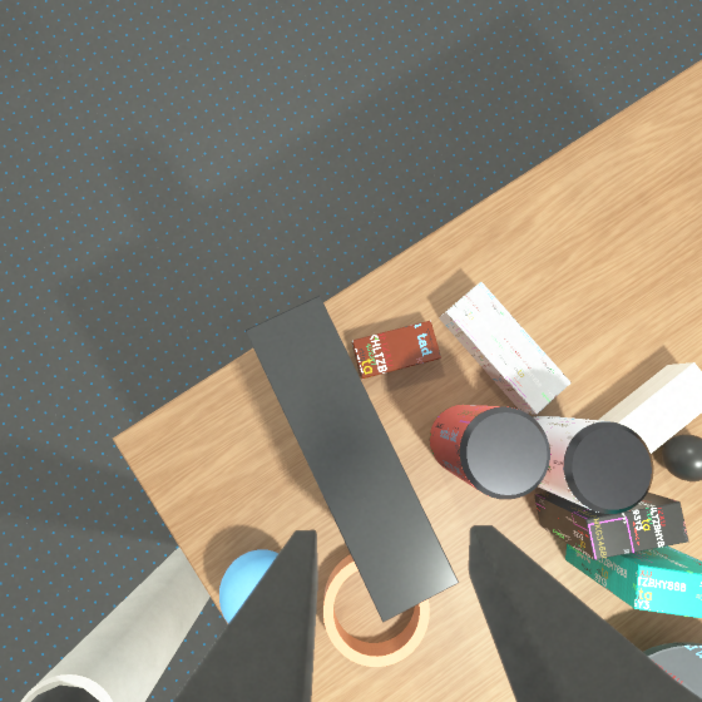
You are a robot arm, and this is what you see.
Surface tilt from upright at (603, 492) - 90 deg
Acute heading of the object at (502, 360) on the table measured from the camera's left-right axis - 49 deg
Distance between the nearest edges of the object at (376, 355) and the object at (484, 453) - 4.7 centimeters
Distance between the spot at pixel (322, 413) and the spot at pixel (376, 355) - 15.2 centimeters
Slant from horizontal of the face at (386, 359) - 0 deg
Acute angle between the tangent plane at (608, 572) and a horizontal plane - 90 deg
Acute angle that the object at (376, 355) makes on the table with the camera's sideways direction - 15 deg
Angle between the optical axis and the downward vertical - 6 deg
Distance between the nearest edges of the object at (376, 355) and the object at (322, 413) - 1.0 centimeters
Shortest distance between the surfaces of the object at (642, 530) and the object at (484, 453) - 5.1 centimeters
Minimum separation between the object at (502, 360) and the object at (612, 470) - 0.7 centimeters
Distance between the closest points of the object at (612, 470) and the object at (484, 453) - 1.0 centimeters
